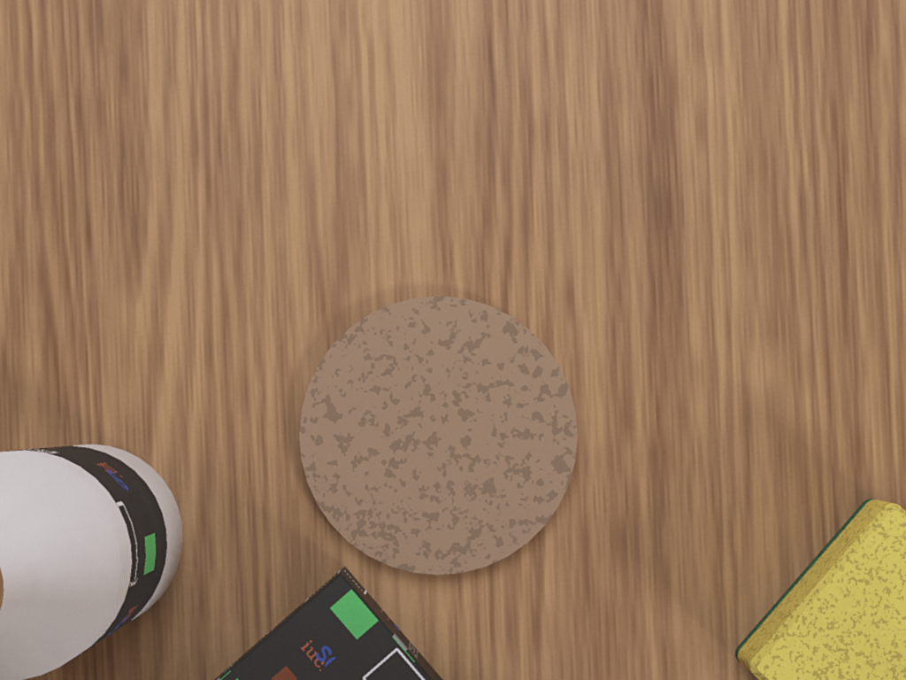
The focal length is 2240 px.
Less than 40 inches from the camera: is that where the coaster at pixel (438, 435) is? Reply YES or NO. YES
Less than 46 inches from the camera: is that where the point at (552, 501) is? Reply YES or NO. YES
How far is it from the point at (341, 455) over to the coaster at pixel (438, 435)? 1.3 inches
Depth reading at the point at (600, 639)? 28.5 inches
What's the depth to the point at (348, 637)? 27.3 inches
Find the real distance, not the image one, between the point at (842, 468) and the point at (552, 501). 3.7 inches
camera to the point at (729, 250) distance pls 28.7 inches
